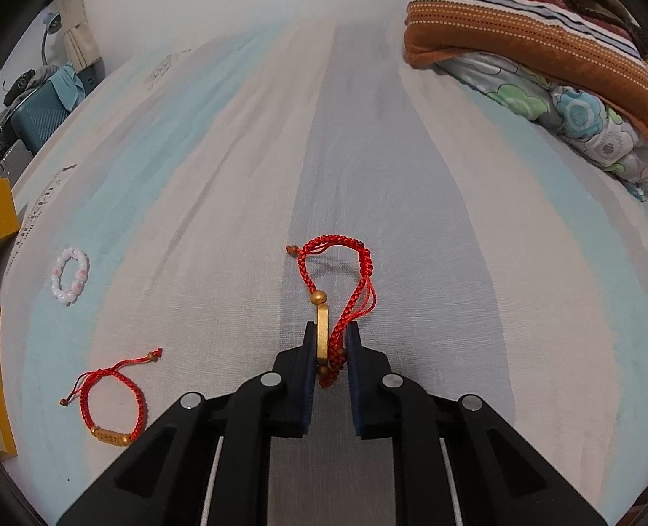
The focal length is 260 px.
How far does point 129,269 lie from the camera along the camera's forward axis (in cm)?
17.1

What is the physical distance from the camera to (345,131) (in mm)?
272

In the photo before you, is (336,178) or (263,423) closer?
(263,423)

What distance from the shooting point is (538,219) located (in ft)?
0.652

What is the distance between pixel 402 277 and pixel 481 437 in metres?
0.126

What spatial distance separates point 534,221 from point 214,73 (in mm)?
652

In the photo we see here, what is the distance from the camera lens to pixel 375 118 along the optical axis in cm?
29.3

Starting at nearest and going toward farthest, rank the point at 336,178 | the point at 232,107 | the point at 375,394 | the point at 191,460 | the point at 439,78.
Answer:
the point at 191,460, the point at 375,394, the point at 336,178, the point at 232,107, the point at 439,78

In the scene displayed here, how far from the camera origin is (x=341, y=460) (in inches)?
4.26

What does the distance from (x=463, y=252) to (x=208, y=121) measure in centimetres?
35.4

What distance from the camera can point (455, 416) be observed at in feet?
0.197

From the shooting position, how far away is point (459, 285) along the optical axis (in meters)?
0.162

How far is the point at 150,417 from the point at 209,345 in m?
0.066

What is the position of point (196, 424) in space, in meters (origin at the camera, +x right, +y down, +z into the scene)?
(-0.035, 0.043, 0.054)

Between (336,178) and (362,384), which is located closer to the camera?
(362,384)

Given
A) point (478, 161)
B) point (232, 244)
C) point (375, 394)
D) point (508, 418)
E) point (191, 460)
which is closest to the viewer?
point (191, 460)

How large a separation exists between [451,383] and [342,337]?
0.074 meters

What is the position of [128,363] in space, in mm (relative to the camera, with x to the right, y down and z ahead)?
(-134, 67, 129)

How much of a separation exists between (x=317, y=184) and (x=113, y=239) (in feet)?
0.674

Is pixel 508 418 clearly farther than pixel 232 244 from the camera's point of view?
No

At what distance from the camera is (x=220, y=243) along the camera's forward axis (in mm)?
182

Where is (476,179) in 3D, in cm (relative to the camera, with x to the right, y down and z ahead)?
(15.8, -8.8, 22.7)

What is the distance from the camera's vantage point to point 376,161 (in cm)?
23.7
